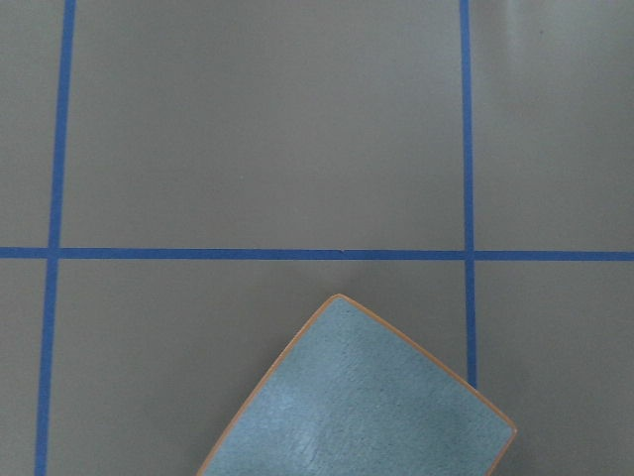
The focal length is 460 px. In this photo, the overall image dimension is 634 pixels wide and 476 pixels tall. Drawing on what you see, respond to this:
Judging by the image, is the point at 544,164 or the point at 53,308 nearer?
the point at 53,308

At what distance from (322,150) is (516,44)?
0.251 meters

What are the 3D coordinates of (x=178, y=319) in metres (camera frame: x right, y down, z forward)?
(-0.131, 0.076, 0.436)

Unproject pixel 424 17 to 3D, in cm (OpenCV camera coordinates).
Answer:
(11.6, -23.9, 49.4)

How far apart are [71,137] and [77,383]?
0.230m

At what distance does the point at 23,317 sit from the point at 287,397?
0.830 feet

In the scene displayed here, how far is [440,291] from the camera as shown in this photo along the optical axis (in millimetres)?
473

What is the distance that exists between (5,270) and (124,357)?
5.27 inches

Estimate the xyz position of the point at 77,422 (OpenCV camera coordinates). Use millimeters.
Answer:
(-218, 167, 418)

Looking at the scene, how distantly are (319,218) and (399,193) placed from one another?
0.088 meters

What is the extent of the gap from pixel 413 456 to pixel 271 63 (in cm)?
39.6

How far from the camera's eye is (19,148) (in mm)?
429

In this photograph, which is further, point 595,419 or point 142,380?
point 595,419

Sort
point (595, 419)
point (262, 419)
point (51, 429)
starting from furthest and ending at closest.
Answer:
point (595, 419) > point (51, 429) > point (262, 419)

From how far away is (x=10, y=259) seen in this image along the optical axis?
1.379 feet

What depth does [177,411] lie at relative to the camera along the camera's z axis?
0.430 m

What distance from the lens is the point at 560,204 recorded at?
0.499 meters

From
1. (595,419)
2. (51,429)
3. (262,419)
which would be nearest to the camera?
(262,419)

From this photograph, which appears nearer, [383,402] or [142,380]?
[383,402]

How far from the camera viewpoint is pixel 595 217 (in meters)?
0.503

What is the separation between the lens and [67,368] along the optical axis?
420mm

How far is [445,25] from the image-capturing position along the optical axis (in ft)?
1.630

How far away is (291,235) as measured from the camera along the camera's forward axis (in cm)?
45.6
